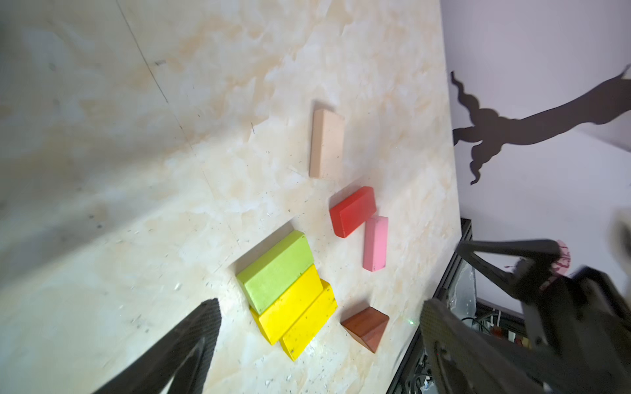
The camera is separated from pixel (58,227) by 10.3 cm.
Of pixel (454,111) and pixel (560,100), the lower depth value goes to pixel (560,100).
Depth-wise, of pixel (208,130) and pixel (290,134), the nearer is pixel (208,130).
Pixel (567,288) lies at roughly 19.1 cm from the camera.
